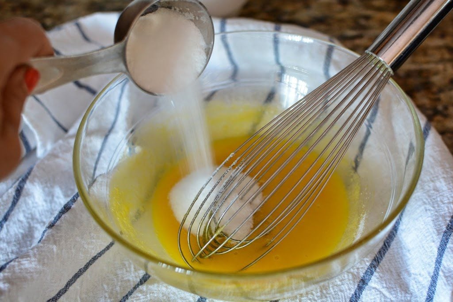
Given the point at column 134, row 101 and the whisk wire near column 286, row 149, return the one closer to the camera.
Answer:
whisk wire near column 286, row 149
Give me the depth of the yellow liquid near column 288, row 250. I need it in centimeters.
Answer:
43.9
At what distance from the camera does the bowl rim appear in centimeters?
Answer:
36.3
